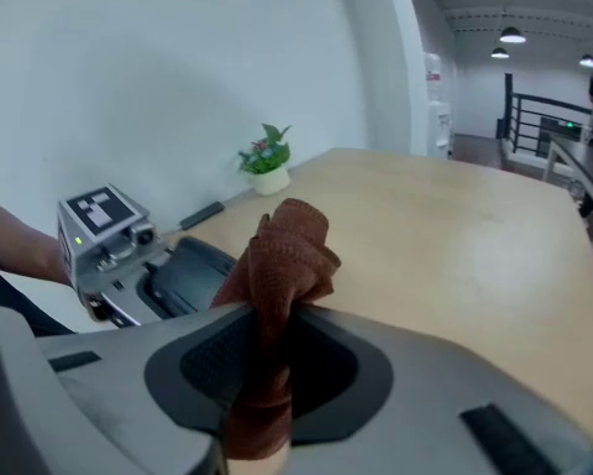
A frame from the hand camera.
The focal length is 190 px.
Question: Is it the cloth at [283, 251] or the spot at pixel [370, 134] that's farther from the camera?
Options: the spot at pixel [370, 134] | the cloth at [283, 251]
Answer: the spot at pixel [370, 134]

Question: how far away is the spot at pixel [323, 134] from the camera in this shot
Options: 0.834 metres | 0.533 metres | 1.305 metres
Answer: 0.834 metres

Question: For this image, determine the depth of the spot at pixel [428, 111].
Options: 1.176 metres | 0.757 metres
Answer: 1.176 metres

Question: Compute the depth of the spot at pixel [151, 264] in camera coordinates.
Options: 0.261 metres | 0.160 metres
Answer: 0.160 metres

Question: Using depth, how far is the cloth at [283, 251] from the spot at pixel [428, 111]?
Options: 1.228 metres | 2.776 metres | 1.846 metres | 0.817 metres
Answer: 1.846 metres

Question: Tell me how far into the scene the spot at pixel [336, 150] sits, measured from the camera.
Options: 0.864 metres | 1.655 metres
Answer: 0.864 metres

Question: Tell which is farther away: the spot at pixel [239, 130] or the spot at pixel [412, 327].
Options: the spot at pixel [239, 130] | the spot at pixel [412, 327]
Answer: the spot at pixel [239, 130]

